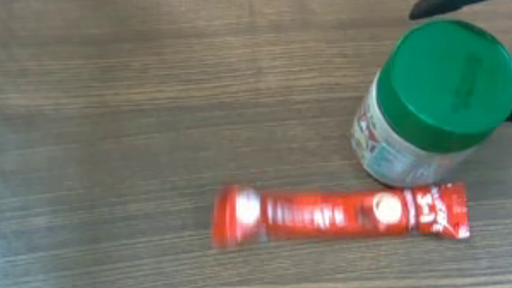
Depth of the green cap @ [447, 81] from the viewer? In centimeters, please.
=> 28 cm
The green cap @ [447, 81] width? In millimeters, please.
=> 62 mm
